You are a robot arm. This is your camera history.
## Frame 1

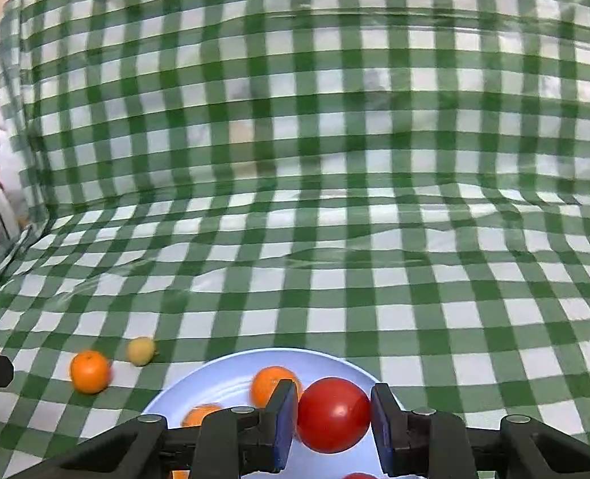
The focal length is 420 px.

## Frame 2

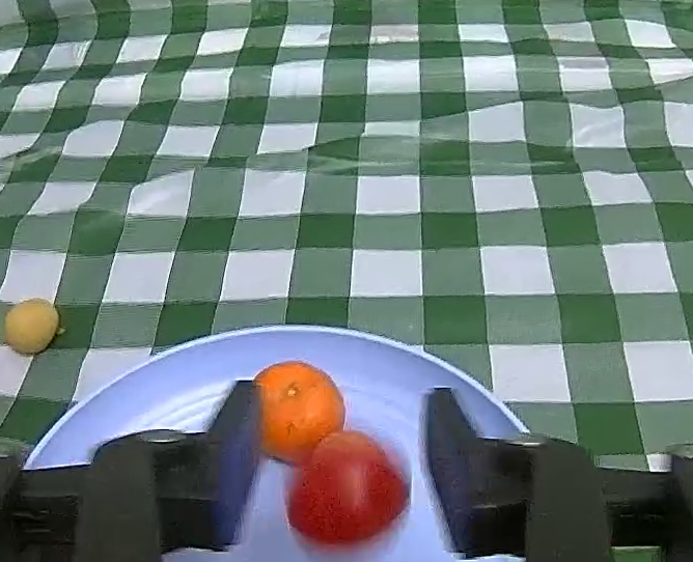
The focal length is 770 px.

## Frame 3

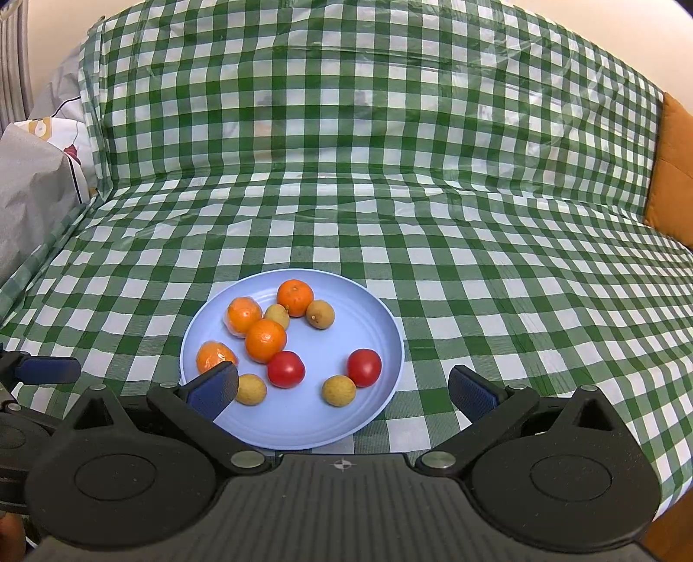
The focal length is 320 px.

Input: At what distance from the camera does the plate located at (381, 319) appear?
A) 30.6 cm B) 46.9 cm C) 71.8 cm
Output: A
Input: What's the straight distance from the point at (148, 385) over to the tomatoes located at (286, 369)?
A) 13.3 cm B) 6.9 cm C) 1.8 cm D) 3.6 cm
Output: A
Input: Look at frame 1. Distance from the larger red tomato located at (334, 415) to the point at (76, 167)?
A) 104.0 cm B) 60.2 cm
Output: B
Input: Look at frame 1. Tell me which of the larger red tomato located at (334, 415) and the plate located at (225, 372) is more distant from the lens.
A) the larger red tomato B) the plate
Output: B
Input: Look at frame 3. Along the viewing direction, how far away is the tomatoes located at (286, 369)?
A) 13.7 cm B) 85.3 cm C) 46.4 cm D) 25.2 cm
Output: D
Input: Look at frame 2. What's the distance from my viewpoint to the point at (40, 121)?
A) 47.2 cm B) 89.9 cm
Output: A
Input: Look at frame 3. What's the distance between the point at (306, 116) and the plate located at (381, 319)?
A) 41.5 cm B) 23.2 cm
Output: A
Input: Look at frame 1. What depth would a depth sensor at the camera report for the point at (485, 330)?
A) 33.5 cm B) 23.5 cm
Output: A
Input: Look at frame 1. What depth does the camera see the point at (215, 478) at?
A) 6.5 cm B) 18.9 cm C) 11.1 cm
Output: A
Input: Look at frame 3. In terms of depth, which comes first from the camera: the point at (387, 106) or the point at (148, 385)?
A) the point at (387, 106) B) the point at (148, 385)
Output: B
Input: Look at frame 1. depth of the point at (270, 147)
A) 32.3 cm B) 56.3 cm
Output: B
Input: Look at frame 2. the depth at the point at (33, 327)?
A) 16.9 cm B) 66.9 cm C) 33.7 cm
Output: C
